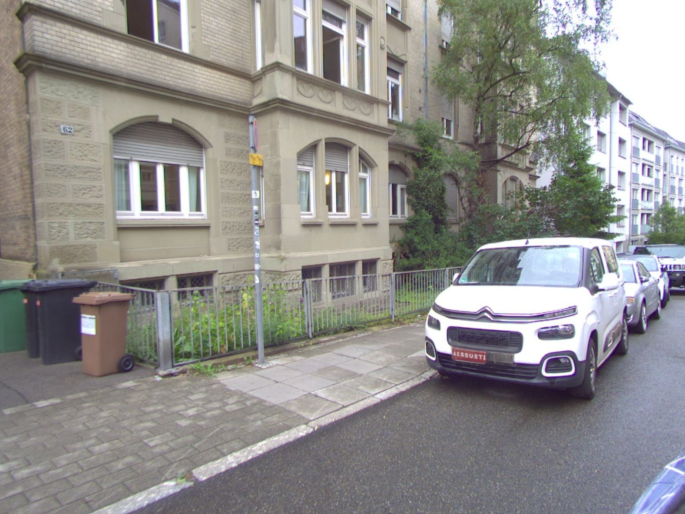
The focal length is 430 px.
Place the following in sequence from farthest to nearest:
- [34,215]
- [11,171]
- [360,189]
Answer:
[360,189]
[11,171]
[34,215]

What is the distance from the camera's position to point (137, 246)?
8.28m

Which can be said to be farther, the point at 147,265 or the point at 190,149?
the point at 190,149

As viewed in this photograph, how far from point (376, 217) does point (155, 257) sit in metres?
6.05

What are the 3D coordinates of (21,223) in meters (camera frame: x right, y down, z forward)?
(-6.07, -0.61, 8.00)

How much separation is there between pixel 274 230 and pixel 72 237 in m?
4.00

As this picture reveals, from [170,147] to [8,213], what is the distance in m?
3.47

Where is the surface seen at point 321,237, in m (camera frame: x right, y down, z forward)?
(-0.52, -0.47, 10.55)

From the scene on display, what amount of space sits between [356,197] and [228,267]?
400 cm

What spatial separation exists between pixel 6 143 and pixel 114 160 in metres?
2.33

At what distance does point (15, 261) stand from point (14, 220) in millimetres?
798

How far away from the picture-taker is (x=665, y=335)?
808 centimetres

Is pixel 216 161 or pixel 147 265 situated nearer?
pixel 147 265

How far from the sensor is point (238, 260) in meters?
9.88

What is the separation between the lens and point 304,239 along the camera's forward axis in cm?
1015

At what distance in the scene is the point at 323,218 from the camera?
34.7 feet

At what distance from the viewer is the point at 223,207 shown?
31.4ft

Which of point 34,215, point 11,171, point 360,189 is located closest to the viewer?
point 34,215

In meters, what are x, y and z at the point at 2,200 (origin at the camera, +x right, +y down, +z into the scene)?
(-7.11, -1.15, 8.85)

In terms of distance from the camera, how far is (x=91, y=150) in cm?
745

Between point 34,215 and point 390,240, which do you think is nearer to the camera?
point 34,215

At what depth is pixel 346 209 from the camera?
11733mm

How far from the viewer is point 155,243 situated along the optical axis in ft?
28.0
